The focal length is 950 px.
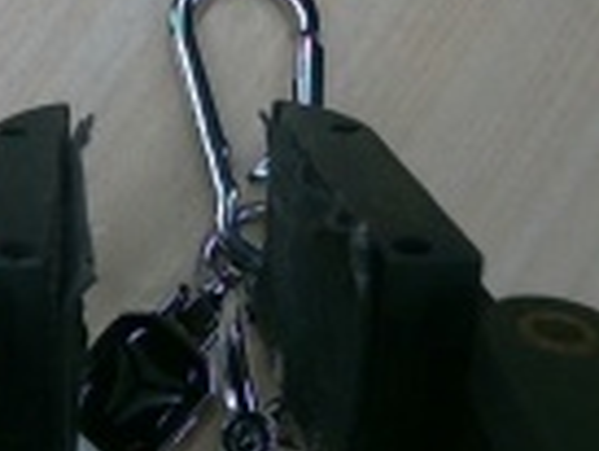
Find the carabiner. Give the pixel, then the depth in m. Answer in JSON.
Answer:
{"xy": [238, 59], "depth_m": 0.137}

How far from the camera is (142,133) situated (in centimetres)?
13.4

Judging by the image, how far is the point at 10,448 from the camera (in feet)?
0.236

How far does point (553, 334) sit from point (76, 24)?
0.274 feet

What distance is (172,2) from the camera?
135 mm

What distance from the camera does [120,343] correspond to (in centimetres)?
11.2

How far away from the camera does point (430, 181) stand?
0.462 feet

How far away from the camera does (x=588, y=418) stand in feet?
0.221

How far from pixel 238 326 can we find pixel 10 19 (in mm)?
58

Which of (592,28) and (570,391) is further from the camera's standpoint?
(592,28)

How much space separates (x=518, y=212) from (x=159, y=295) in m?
0.052

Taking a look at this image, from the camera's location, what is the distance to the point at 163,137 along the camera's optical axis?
13.4cm

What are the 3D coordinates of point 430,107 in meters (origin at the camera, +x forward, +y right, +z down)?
(0.142, 0.018, -0.017)

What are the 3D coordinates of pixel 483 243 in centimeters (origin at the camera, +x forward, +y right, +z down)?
(14.1, 2.5, 0.2)

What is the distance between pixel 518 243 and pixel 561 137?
1.7 cm

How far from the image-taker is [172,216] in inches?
5.25

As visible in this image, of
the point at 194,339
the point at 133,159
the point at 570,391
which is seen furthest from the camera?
the point at 133,159
